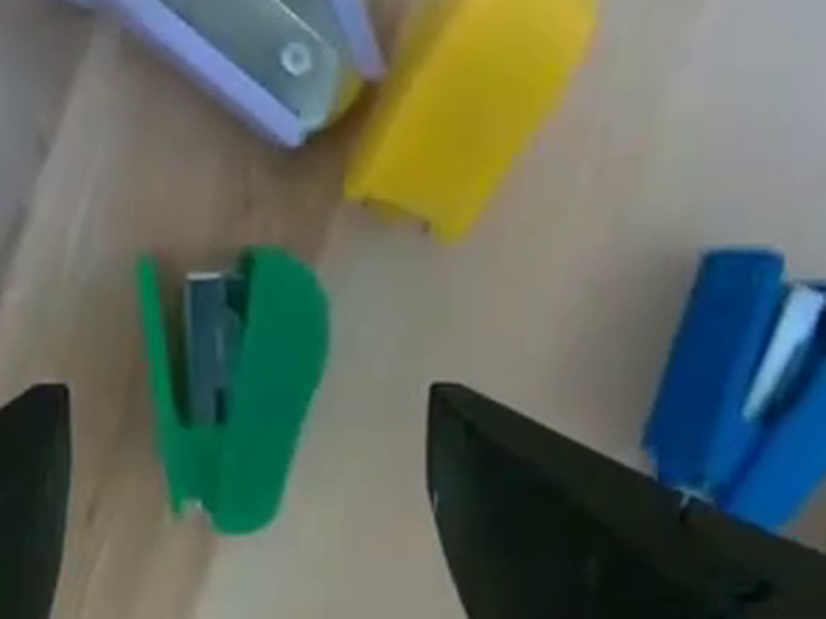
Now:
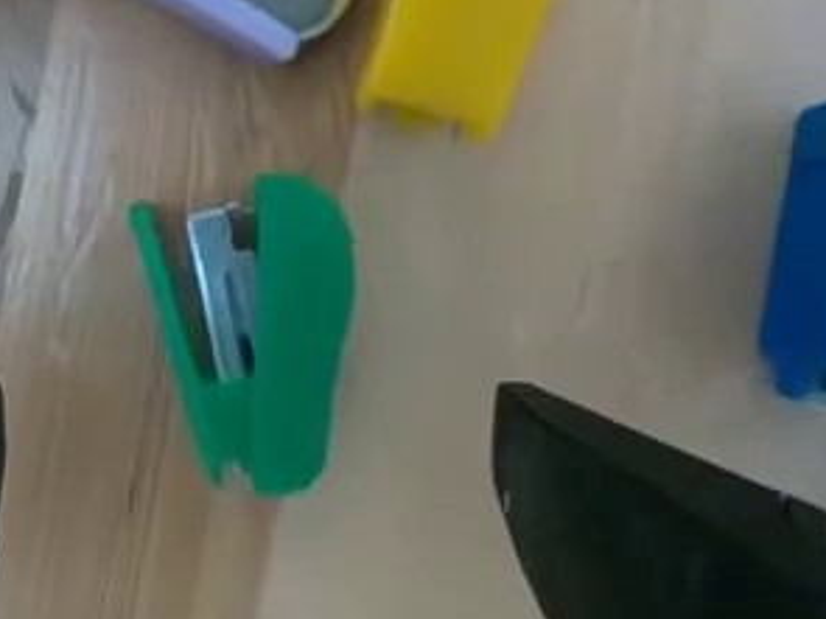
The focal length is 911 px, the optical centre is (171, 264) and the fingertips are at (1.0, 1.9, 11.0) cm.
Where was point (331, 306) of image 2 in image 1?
[303, 375]
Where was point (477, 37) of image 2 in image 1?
[462, 160]
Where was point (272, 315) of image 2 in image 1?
[250, 376]
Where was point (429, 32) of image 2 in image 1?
[423, 147]
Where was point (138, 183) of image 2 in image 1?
[136, 231]
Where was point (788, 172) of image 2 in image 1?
[688, 301]
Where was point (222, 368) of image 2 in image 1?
[198, 416]
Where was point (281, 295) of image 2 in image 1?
[260, 359]
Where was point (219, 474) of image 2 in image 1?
[180, 508]
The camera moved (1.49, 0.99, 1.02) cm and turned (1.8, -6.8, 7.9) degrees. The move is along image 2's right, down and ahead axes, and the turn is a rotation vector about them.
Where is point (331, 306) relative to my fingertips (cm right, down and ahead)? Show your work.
Same point in image 1: (303, 375)
Lens distortion: small
Without the rotation = (303, 375) rotated by (-1.8, 6.8, -7.9) degrees = (433, 380)
Parallax in x = 433 - 331 = 102 px
Pixels from centre = 433 - 171 = 262 px
Depth = (focal length * move right - pixels from centre * move ahead) / parallax = (911 * 1.49 - 262 * 1.02) / 102 = (1357.39 - 267.24) / 102 = 1090.15 / 102 = 10.7 cm
Right of the camera = (x - centre x) * depth / focal length = (331 - 171) * 10.7 / 911 = 1.9 cm
Down from the camera = (y - centre y) * depth / focal length = (306 - 264) * 10.7 / 911 = 0.5 cm
Offset = (right, down, depth) - fingertips = (1.9, 0.5, 10.7) - (1.0, 1.9, 11.0) = (0.9, -1.4, -0.3) cm
Would the fingertips close on that exact spot? maybe
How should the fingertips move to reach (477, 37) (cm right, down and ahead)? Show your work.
Same point in image 1: (462, 160)
Lens distortion: small
Without the rotation = (462, 160) rotated by (-1.8, 6.8, -7.9) degrees = (569, 137)
Parallax in y = 137 - 37 = 100 px
Pixels from centre = 137 - 264 = -127 px
Depth = (focal length * move down - pixels from centre * move ahead) / parallax = (911 * 0.99 - (-127) * 1.02) / 100 = (901.89 - (-129.54)) / 100 = 1031.43 / 100 = 10.3 cm
Right of the camera = (x - centre x) * depth / focal length = (477 - 171) * 10.3 / 911 = 3.5 cm
Down from the camera = (y - centre y) * depth / focal length = (37 - 264) * 10.3 / 911 = -2.6 cm
Offset = (right, down, depth) - fingertips = (3.5, -2.6, 10.3) - (1.0, 1.9, 11.0) = (2.5, -4.5, -0.7) cm
Would the fingertips close on that exact spot? no
